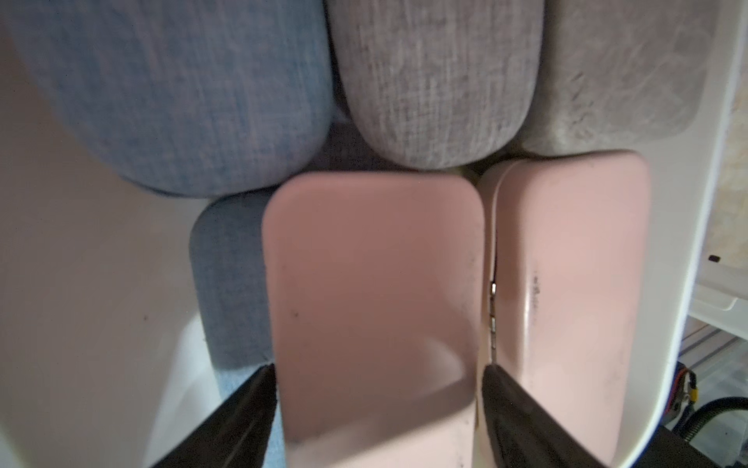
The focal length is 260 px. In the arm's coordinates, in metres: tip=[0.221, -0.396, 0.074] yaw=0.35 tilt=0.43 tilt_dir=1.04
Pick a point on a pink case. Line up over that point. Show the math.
Pink case: pixel (372, 242)
Spot straight below the gripper: (376, 380)
Error right in the image ≈ -0.005 m
Error up in the image ≈ 0.052 m
Image right, in the arm's axes = (cos(yaw), sin(yaw)) = (cos(0.35), sin(0.35)) = (0.939, 0.343)
Image up, in the arm's axes = (-sin(yaw), cos(yaw)) = (-0.343, 0.939)
Move = error right · image right + error up · image up = -0.005 · (0.939, 0.343) + 0.052 · (-0.343, 0.939) = (-0.023, 0.047) m
Goal = tip + move = (0.221, -0.396) + (-0.023, 0.047) = (0.198, -0.349) m
Length of the move = √((-0.023)² + 0.047²) = 0.052 m
Lined up to begin with (within 0.02 m)? 0.052 ≥ 0.02, so no
